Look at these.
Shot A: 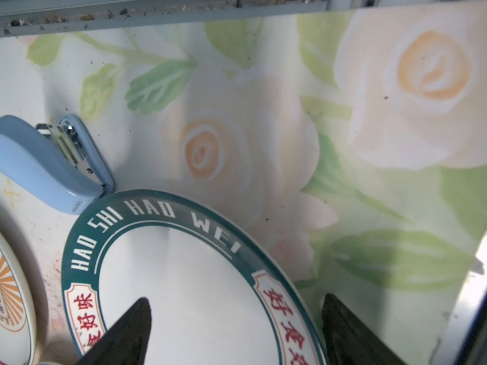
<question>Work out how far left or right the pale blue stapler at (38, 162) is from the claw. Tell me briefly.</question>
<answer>From here, 99 mm to the left.</answer>
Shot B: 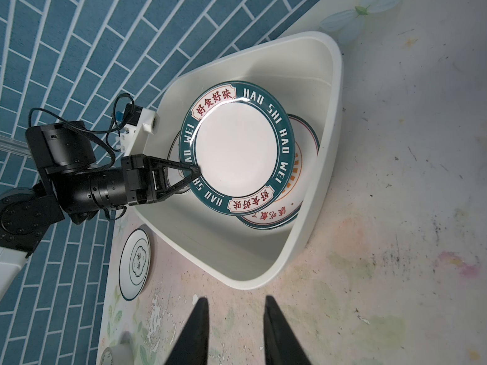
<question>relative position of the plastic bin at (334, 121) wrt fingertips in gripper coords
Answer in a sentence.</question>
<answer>That's 111 mm to the right, 46 mm up and 165 mm forward.</answer>
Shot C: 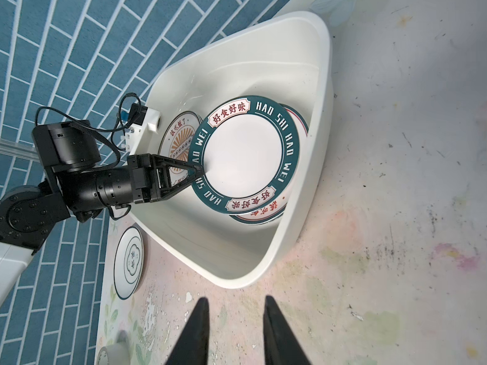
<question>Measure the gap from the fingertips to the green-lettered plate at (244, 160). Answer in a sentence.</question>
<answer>It's 242 mm.</answer>
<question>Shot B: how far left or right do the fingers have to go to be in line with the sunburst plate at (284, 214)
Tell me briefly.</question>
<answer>Probably 79 mm to the right.</answer>
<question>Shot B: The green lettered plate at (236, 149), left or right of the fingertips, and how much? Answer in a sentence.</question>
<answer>It's 10 mm to the right.</answer>
